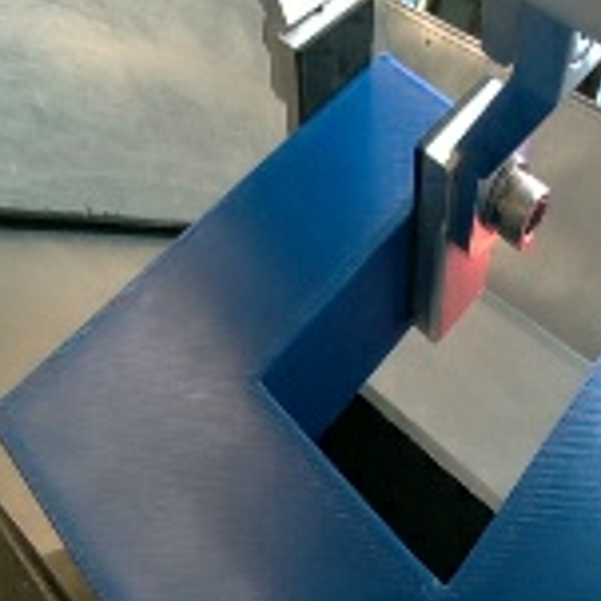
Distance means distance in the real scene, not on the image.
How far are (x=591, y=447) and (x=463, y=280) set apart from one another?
4.3cm

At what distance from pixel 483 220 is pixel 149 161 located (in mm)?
244

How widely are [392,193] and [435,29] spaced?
1.704 feet

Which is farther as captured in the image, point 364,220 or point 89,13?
point 89,13

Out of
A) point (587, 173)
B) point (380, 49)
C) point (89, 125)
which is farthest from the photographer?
point (380, 49)

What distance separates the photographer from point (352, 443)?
141 millimetres

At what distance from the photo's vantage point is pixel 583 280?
0.512 m

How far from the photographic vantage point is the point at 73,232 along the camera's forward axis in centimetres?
29.1

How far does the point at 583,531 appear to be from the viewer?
0.085m

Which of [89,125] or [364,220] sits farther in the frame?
[89,125]

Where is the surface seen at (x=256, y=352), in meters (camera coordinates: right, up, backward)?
(-0.007, -0.007, -0.106)

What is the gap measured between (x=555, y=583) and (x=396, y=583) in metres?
0.022

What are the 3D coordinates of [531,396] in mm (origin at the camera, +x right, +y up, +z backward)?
(143, -44, -372)

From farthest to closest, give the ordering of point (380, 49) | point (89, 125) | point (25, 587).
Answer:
1. point (380, 49)
2. point (89, 125)
3. point (25, 587)

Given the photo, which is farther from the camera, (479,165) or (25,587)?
(479,165)

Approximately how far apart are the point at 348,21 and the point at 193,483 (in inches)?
3.25

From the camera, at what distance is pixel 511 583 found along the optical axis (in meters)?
0.082

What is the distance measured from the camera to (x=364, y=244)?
11.7 centimetres

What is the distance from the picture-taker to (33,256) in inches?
10.16

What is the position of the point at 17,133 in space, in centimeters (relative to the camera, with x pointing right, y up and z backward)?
(-11.8, 5.2, -27.5)

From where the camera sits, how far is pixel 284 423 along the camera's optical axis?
9.9cm

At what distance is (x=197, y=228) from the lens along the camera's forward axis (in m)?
0.122
